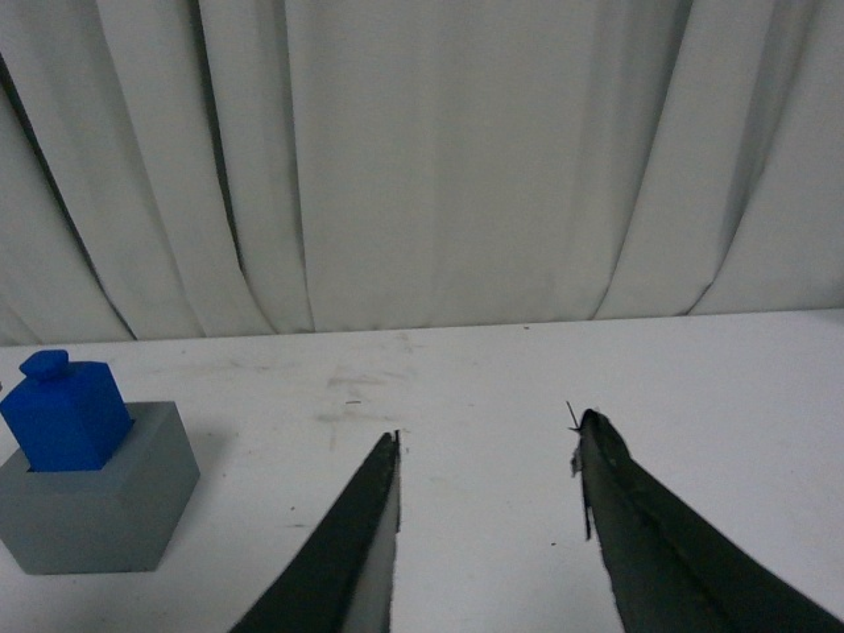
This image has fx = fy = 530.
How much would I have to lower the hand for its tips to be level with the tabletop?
I'd estimate 0.257m.
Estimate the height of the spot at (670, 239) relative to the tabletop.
Its height is 0.118m.
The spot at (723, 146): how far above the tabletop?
It's 0.215m up.
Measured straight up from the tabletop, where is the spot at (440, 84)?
Its height is 0.277m.
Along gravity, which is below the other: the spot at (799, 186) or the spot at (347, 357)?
It's the spot at (347, 357).
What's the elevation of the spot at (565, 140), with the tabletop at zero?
It's 0.225m up.
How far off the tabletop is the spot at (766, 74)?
It's 0.277m up.
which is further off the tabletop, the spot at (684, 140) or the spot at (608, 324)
It's the spot at (684, 140).
